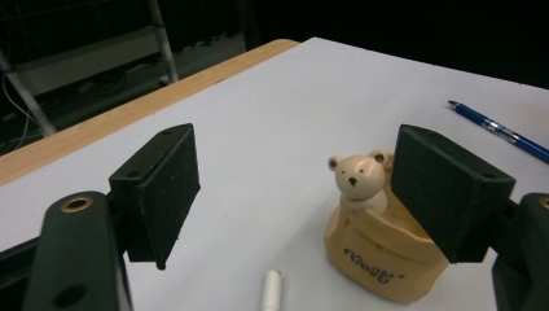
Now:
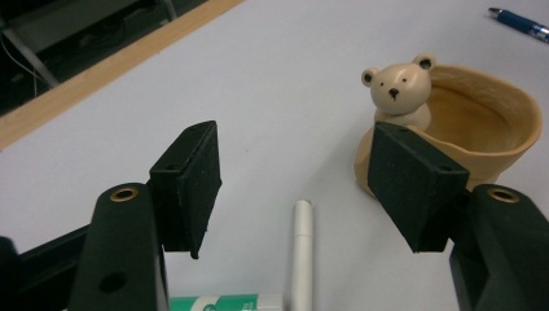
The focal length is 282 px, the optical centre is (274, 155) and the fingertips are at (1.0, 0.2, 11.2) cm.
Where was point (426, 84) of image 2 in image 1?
[381, 175]
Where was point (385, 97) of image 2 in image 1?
[346, 183]
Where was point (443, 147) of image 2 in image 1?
[397, 231]
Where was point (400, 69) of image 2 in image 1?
[359, 160]
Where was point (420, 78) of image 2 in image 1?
[375, 169]
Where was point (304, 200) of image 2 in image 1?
[275, 270]
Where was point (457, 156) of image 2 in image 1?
[408, 241]
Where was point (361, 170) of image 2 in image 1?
[331, 244]
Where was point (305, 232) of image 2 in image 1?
[273, 304]
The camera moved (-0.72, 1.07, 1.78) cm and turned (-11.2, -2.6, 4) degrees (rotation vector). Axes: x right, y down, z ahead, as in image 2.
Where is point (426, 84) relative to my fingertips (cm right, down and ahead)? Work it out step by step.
Match in image 1: (381, 175)
Lens distortion: small
Without the rotation = (381, 175) rotated by (11.2, 2.6, -4) degrees = (396, 111)
Shift in x = 396 − 426 = -30 px
Pixels from centre = 396 − 274 = 122 px
Depth = (focal length × move right − pixels from centre × move ahead) ÷ shift = (282 × (-0.72) − 122 × 1.78) ÷ (-30) = (-203.04 − 217.16) ÷ (-30) = -420.2 ÷ (-30) = 14.0 cm
Right of the camera = (x − centre x) × depth ÷ focal length = (426 − 274) × 14.0 ÷ 282 = 7.5 cm
Down from the camera = (y − centre y) × depth ÷ focal length = (84 − 155) × 14.0 ÷ 282 = -3.5 cm
Offset = (right, down, depth) − fingertips = (7.5, -3.5, 14.0) − (1.0, 0.2, 11.2) = (6.5, -3.7, 2.8) cm
If I closed now, would that point be between the fingertips? no
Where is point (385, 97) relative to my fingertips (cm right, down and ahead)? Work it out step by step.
Match in image 1: (346, 183)
Lens distortion: small
Without the rotation = (346, 183) rotated by (11.2, 2.6, -4) degrees = (360, 122)
Shift in x = 360 − 385 = -25 px
Pixels from centre = 360 − 274 = 86 px
Depth = (focal length × move right − pixels from centre × move ahead) ÷ shift = (282 × (-0.72) − 86 × 1.78) ÷ (-25) = (-203.04 − 153.08) ÷ (-25) = -356.12 ÷ (-25) = 14.2 cm
Right of the camera = (x − centre x) × depth ÷ focal length = (385 − 274) × 14.2 ÷ 282 = 5.6 cm
Down from the camera = (y − centre y) × depth ÷ focal length = (97 − 155) × 14.2 ÷ 282 = -2.9 cm
Offset = (right, down, depth) − fingertips = (5.6, -2.9, 14.2) − (1.0, 0.2, 11.2) = (4.6, -3.1, 3.0) cm
If I closed now, would that point be between the fingertips? no
